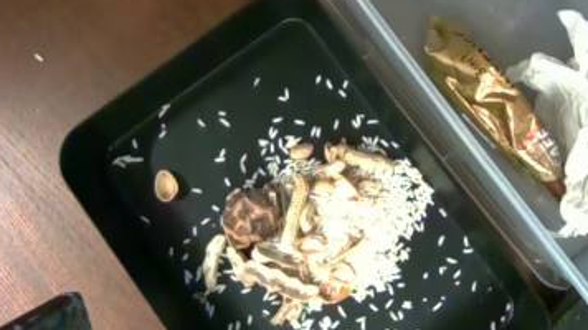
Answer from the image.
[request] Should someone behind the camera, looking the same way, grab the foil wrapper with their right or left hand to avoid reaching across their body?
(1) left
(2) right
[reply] 2
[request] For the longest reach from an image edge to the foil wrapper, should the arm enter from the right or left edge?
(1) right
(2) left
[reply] 2
